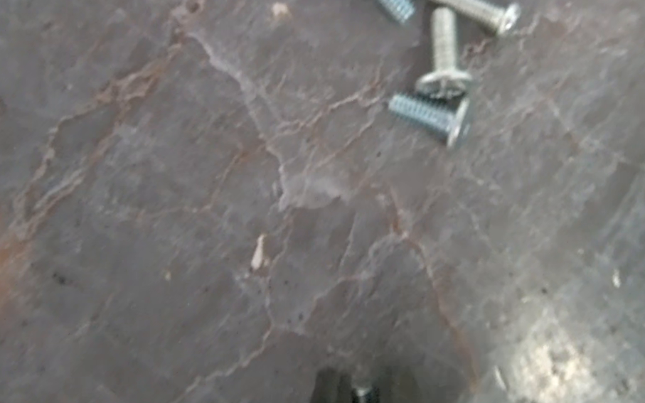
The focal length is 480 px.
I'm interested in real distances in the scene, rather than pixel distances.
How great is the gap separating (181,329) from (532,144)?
8.1 centimetres

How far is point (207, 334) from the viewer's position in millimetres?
106

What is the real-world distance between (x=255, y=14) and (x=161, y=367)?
0.072m

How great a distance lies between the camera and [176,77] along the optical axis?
100mm

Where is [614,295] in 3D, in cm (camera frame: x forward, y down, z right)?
(9.5, 1.7, 5.9)

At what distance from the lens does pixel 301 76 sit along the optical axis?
0.097 metres

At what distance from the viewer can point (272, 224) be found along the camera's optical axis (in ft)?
0.333

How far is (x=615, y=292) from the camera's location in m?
0.095

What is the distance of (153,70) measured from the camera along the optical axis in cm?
10.0

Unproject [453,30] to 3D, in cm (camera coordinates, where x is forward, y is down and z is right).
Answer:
(8.8, -3.1, 2.6)

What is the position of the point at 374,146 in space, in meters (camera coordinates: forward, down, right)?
(0.097, -0.011, 0.011)

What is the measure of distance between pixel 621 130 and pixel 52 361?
12.6 cm

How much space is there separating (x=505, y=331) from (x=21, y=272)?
0.334 ft

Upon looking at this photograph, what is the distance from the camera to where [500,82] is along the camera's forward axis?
0.302 feet

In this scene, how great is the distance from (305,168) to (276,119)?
0.011 meters

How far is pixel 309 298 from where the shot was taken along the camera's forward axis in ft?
0.336

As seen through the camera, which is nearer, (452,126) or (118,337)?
(452,126)

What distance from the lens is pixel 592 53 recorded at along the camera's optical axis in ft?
0.293

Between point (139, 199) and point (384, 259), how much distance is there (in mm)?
52
